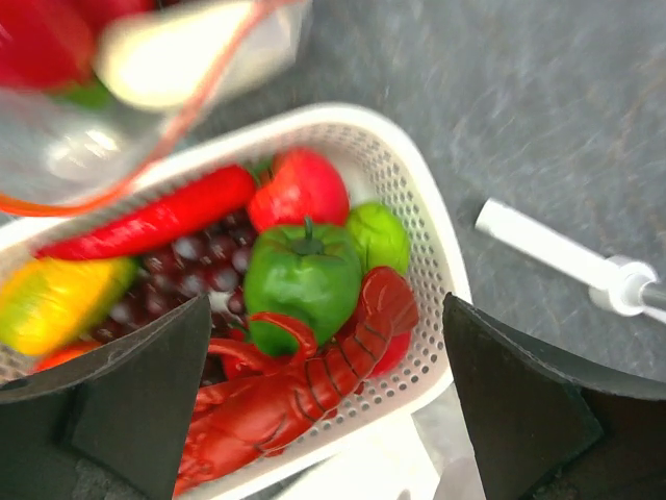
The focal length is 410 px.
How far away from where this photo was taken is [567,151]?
0.405 meters

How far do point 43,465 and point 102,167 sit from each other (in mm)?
325

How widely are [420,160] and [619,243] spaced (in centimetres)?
28.6

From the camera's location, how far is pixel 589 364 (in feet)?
0.283

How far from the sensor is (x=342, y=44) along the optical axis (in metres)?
0.355

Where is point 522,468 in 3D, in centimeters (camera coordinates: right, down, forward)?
(4.2, 4.8, 8.8)

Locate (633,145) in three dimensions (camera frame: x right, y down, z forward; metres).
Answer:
(0.313, -0.109, 0.417)

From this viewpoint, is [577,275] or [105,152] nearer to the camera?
[105,152]

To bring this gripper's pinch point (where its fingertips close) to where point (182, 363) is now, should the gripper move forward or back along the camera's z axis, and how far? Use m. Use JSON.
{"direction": "back", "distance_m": 0.029}

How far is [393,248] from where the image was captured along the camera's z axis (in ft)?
1.036

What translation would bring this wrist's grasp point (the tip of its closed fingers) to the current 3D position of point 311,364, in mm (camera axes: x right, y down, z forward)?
(-10, 51, 108)

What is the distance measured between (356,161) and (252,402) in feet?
0.685

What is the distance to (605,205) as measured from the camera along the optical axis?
42.1 centimetres

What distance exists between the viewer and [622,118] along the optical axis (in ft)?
1.346

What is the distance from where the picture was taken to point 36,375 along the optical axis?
0.268ft

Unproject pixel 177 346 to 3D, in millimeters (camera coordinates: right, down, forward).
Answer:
(-44, 27, 116)

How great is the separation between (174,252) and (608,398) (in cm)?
27.8

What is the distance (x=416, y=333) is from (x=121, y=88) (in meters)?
0.296

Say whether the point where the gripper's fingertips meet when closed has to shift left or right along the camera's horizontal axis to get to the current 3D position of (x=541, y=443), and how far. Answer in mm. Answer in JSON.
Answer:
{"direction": "right", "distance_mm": 44}

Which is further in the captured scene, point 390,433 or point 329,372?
point 390,433

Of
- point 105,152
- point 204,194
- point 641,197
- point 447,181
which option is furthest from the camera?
point 641,197

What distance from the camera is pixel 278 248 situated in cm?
25.0

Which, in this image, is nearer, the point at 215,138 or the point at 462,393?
the point at 462,393

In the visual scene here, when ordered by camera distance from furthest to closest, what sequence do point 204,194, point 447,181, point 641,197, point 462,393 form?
point 641,197 → point 447,181 → point 204,194 → point 462,393

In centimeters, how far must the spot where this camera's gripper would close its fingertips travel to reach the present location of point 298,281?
9.2

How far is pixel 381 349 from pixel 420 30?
286 millimetres

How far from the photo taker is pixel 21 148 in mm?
325
